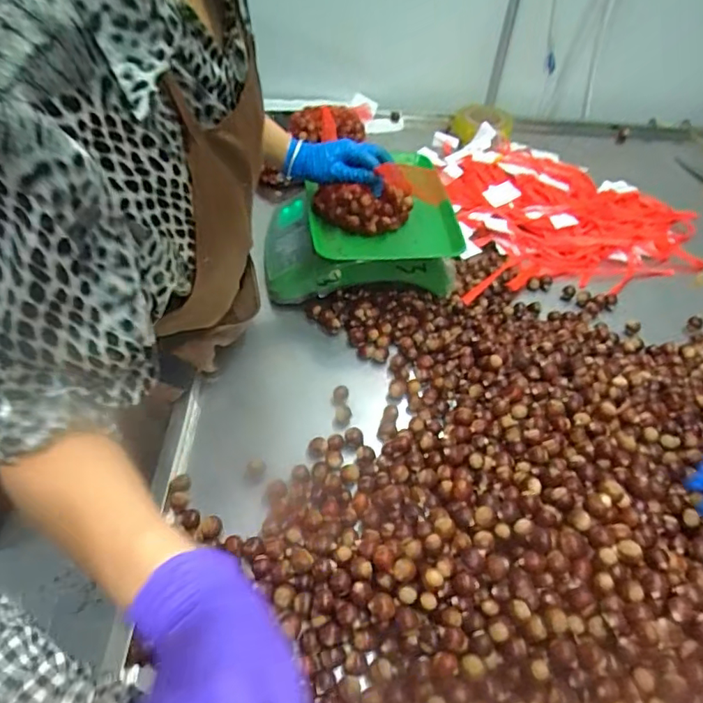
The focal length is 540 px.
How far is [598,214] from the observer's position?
1004 millimetres

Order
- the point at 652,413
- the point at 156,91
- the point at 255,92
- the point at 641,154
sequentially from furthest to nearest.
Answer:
the point at 641,154
the point at 652,413
the point at 255,92
the point at 156,91

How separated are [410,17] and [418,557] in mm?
1069

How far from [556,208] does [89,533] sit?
918 millimetres

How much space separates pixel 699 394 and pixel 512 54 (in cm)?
85.7

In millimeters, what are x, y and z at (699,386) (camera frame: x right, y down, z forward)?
(474, 48, 742)

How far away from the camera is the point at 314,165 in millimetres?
790

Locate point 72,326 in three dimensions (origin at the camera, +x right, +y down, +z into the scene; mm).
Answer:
(-188, -17, 367)

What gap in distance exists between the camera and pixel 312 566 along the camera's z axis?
53.8 cm

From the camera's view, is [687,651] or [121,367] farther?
[687,651]

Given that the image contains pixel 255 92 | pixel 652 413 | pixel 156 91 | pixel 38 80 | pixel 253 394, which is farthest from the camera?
pixel 253 394

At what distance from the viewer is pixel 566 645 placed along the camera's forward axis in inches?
19.11

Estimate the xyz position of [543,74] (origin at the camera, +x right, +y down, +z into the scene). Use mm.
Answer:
(435, -628, 1233)

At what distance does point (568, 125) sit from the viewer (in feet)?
4.32

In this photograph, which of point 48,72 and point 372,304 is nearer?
point 48,72

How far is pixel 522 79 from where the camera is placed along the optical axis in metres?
1.24

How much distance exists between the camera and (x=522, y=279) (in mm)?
895

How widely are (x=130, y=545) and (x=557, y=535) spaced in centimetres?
39.1

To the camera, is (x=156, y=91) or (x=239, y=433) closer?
(x=156, y=91)

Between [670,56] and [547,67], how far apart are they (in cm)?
26.1

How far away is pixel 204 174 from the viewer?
465 millimetres

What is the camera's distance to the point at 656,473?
0.59 meters

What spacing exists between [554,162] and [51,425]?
1095 millimetres
